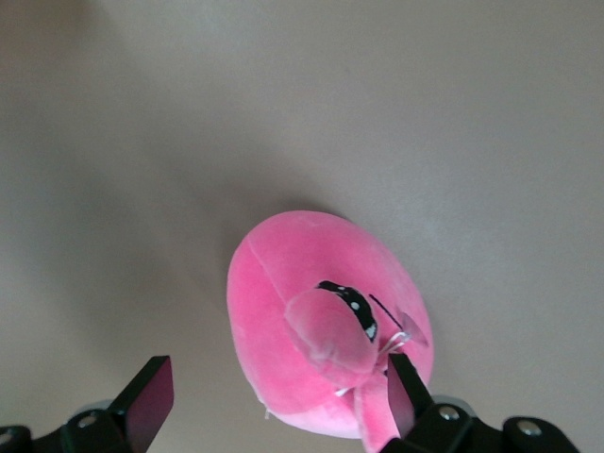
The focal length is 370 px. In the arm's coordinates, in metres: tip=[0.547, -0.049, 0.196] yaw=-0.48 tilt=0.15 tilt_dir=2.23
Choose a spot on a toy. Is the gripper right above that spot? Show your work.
Toy: pixel (324, 302)
Spot straight below the gripper: (319, 277)
Gap right in the image ~ 0.018 m
Gap up in the image ~ 0.022 m, ignoring height (the point only appears below the landing spot because of the viewpoint)
Image right, in the arm's axes = (cos(yaw), sin(yaw)) = (cos(-0.48), sin(-0.48)) = (0.887, -0.462)
Image up, in the arm's axes = (-sin(yaw), cos(yaw)) = (0.462, 0.887)
Move = gap right * image right + gap up * image up = 0.018 * (0.887, -0.462) + 0.022 * (0.462, 0.887) = (0.026, 0.011) m
Goal = tip + move = (0.547, -0.049) + (0.026, 0.011) = (0.573, -0.038) m
Distance to move = sqrt(0.026**2 + 0.011**2) = 0.028 m
Lined up (within 0.02 m)? 0.028 >= 0.02, so no
